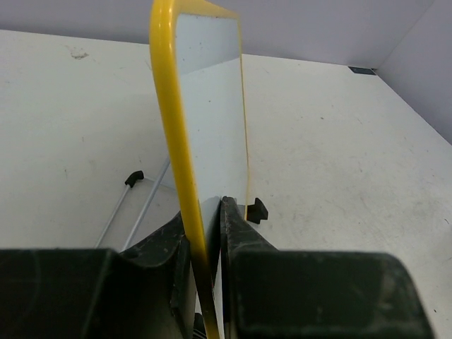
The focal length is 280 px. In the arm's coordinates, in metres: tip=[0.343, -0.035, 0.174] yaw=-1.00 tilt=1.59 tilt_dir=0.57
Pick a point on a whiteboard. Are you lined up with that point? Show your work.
Whiteboard: at (212, 121)
Going straight down, the gripper lands at: (210, 203)
Error right in the image ~ -0.011 m
Error up in the image ~ 0.016 m
Image right, in the arm's axes = (cos(yaw), sin(yaw)) = (cos(-1.00), sin(-1.00)) = (0.540, -0.841)
Image up, in the arm's axes = (-sin(yaw), cos(yaw)) = (0.841, 0.540)
Move = error right * image right + error up * image up = -0.011 * (0.540, -0.841) + 0.016 * (0.841, 0.540) = (0.008, 0.018) m
Goal = tip + move = (0.343, -0.035) + (0.008, 0.018) = (0.351, -0.017) m
Length of the move = sqrt(0.008**2 + 0.018**2) = 0.01970 m
Lined up (within 0.02 m)? 0.01970 < 0.02, so yes
